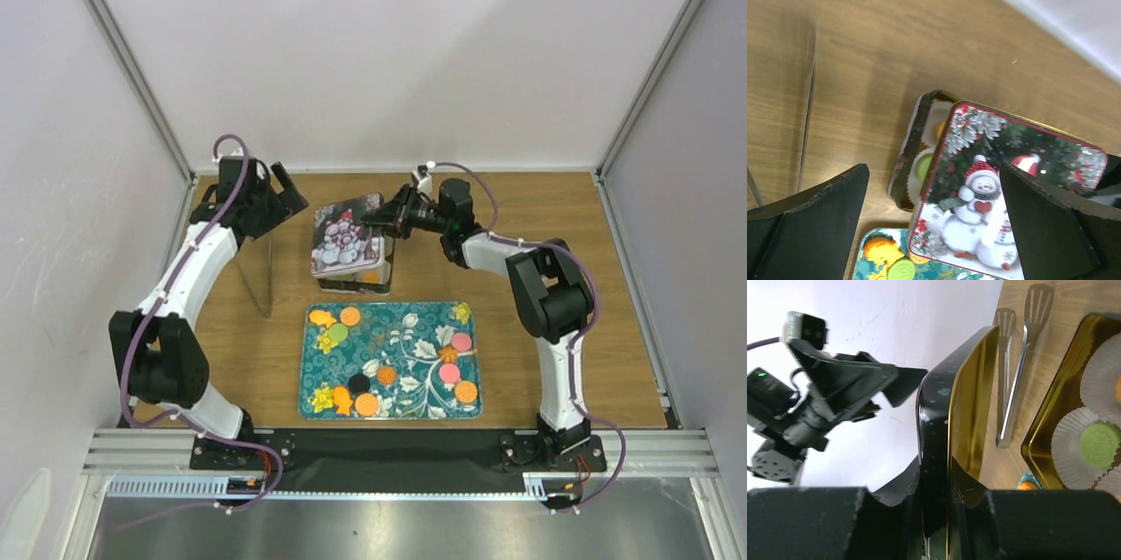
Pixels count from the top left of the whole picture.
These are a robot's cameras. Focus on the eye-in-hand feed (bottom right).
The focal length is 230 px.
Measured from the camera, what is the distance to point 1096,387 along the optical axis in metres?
0.212

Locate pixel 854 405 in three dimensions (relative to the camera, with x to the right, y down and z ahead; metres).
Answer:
(-0.085, -0.016, 0.245)

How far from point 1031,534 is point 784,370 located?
0.740 meters

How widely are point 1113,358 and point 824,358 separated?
0.910ft

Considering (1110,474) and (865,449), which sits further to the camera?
(865,449)

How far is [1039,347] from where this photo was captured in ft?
1.150

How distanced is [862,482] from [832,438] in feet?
0.786

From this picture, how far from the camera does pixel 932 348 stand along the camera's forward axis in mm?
655

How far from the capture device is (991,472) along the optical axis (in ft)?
1.615

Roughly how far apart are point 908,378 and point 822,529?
0.297 meters

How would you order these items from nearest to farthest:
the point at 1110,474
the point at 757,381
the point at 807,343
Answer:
the point at 1110,474
the point at 807,343
the point at 757,381

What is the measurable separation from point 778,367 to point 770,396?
0.385 meters

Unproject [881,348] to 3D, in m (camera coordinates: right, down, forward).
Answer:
(-0.147, -0.201, 0.645)

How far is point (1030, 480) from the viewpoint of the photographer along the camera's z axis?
12.65 inches

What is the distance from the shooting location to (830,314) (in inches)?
23.04

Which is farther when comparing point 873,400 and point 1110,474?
point 873,400

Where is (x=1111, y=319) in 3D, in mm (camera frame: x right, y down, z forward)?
(157, -89, 199)

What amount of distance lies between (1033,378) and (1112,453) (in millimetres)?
188

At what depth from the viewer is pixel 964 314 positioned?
605 mm

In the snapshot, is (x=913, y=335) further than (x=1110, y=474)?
Yes

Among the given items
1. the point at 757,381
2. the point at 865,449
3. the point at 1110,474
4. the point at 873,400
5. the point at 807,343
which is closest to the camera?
the point at 1110,474

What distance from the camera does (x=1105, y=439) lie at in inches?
8.06

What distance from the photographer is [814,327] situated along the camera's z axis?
0.925ft
